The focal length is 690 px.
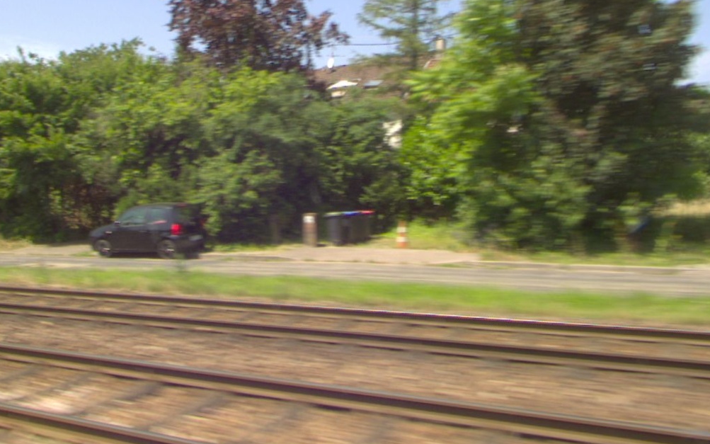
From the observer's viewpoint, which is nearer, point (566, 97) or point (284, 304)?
point (284, 304)

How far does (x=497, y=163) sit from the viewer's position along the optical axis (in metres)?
18.8

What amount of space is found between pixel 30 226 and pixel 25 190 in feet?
4.50

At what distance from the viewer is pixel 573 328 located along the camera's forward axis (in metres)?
7.99

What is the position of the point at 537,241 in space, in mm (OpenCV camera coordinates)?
(4210, 438, 17154)

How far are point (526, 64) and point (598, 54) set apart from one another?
9.23 feet

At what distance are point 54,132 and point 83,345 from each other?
17115 mm

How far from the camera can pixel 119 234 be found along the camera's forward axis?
19004 mm

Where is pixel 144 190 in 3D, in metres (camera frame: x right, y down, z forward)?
(-7.11, -1.02, 22.76)

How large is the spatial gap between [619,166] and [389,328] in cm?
944

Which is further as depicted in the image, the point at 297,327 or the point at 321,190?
the point at 321,190

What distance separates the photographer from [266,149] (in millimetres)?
20792

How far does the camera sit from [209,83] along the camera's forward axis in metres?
24.4

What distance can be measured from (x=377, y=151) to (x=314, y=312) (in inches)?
724

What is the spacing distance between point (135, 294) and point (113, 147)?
14.0m

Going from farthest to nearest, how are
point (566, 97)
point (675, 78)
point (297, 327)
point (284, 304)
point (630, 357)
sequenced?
point (566, 97) > point (675, 78) > point (284, 304) > point (297, 327) > point (630, 357)

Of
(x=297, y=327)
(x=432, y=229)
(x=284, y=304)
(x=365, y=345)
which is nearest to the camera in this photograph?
(x=365, y=345)

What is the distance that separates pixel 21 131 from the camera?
2303cm

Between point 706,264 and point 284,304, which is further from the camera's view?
point 706,264

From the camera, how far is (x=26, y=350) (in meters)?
6.59

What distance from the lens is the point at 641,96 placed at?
16.1m

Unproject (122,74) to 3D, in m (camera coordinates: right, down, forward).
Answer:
(-9.41, -5.75, 27.08)

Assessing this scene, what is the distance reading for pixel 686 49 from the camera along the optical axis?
1751 centimetres
